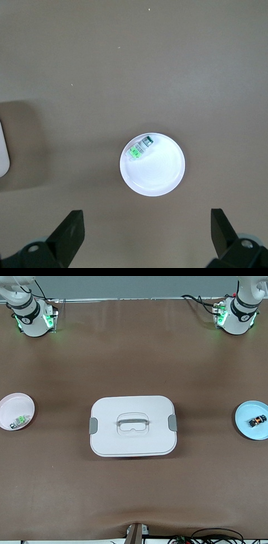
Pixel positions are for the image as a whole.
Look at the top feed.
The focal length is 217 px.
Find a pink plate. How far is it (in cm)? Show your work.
Pixel: (160, 173)
Opposite edges: (119, 164), (185, 164)
Size in the image = 185 - 119 = 66 px
True size ≈ 18.6 cm
Distance = focal length * true size / size in the image = 217 * 18.6 / 66 = 61.2 cm
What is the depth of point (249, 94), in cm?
60.1
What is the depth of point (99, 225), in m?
0.66
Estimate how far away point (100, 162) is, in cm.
63.1
